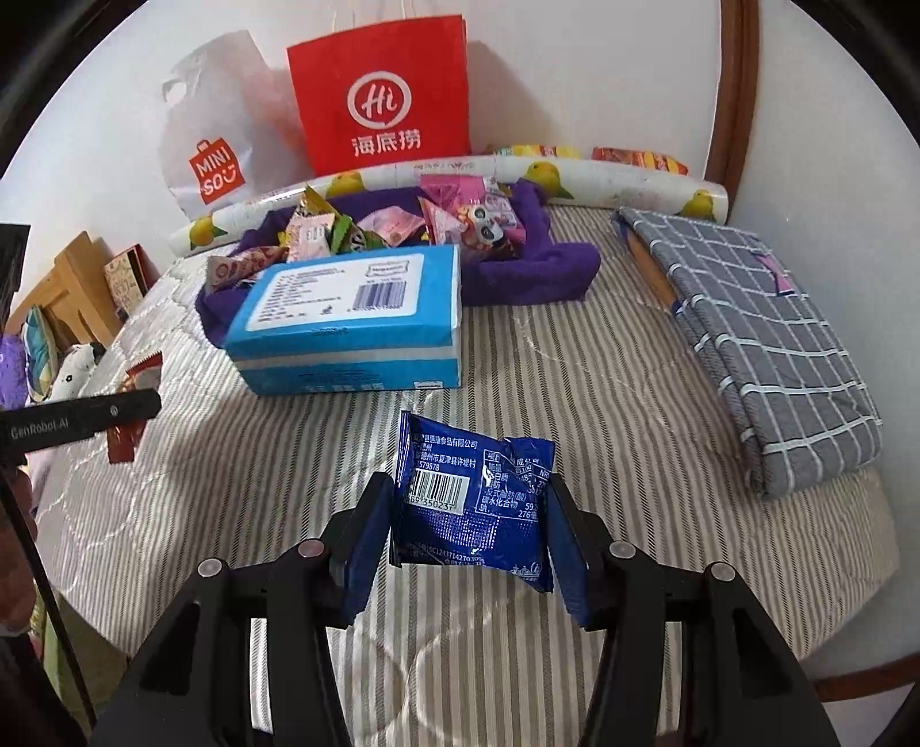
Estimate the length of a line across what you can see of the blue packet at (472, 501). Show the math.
Actual size ~ 4.7 cm
Endpoints: (395, 487), (544, 514)
Size in the image = sqrt((544 - 395)**2 + (514 - 487)**2) = 151 px
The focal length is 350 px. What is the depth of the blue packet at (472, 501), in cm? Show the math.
Depth = focal length * actual size / size in the image = 350 * 4.7 / 151 = 10.9 cm
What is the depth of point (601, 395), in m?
0.221
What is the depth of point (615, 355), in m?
0.243
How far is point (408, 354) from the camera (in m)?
0.201
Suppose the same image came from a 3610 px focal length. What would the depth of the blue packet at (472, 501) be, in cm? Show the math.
Depth = focal length * actual size / size in the image = 3610 * 4.7 / 151 = 112.4 cm
